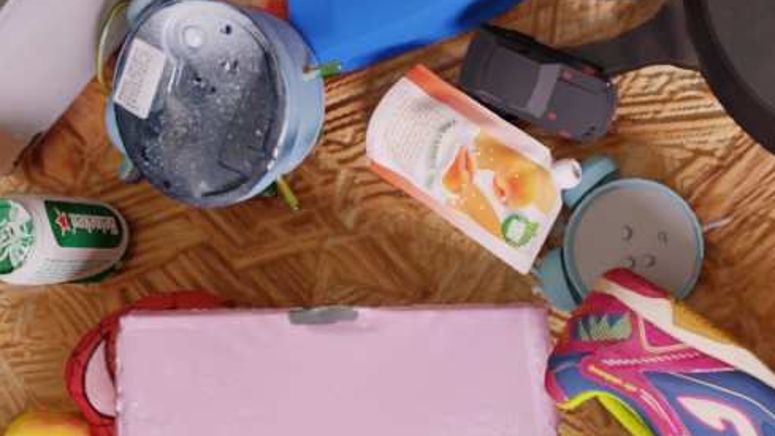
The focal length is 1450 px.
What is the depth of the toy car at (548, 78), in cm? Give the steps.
Opposite edges: (464, 54), (614, 114)
Physical size: about 8.6 cm
Apparent size = sqrt((614 - 464)^2 + (114 - 54)^2) = 162 px
Distance = focal length * physical size / apparent size = 1450 * 8.6 / 162 = 77.0 cm
